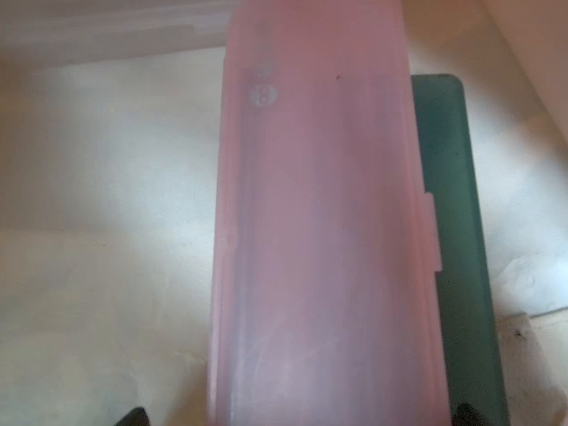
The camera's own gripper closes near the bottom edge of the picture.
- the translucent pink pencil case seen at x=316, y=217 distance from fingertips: 2.4 inches.
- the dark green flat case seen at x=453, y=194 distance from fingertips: 3.7 inches.
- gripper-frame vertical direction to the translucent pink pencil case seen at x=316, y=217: Up.
